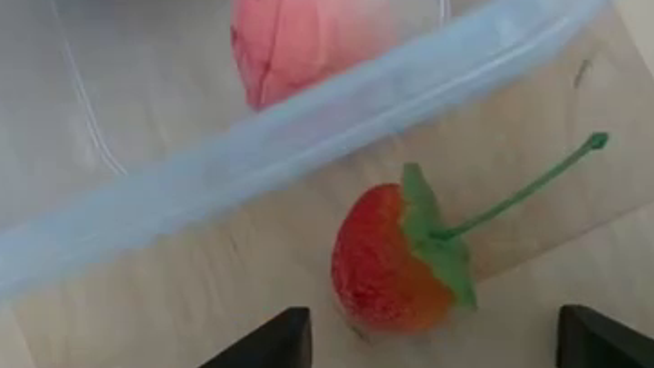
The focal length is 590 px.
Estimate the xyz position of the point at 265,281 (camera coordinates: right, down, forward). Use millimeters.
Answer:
(-12, 20, 118)

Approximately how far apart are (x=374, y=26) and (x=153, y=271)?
0.07 metres

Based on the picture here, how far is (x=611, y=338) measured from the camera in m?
0.08

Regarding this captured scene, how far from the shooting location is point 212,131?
0.408ft

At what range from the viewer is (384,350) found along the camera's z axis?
11.0 cm

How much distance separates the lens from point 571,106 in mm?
106

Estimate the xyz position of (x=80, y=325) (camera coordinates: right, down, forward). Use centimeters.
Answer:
(-5.2, 3.0, 12.7)

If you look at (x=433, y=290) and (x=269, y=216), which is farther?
(x=269, y=216)

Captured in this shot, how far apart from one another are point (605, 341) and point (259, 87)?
0.219 ft

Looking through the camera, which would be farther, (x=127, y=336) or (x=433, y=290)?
(x=127, y=336)

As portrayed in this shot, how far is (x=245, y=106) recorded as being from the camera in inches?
4.85

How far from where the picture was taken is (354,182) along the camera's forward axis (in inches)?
4.55

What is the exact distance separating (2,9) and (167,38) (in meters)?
0.04

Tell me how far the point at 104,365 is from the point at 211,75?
6.5cm

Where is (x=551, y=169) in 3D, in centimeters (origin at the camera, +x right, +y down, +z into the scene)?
(4.2, -0.3, 10.6)

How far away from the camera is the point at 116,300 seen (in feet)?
0.41

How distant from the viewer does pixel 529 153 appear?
0.11 metres

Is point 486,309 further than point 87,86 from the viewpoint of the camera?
No

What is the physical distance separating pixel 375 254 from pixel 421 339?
2.3 cm

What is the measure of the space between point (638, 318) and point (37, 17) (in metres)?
0.14

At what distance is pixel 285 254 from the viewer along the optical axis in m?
0.12
